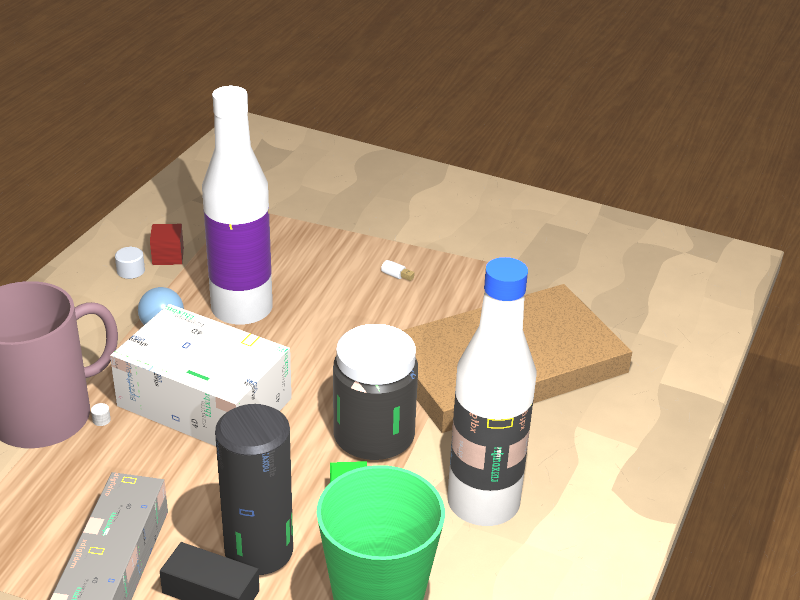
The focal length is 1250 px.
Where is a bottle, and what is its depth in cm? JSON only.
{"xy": [493, 404], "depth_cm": 92.2}
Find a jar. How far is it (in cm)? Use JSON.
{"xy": [375, 391], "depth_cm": 100.3}
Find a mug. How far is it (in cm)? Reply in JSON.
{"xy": [45, 363], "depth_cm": 100.8}
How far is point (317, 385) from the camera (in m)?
1.13
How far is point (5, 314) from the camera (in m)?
1.06
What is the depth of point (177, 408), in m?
1.06
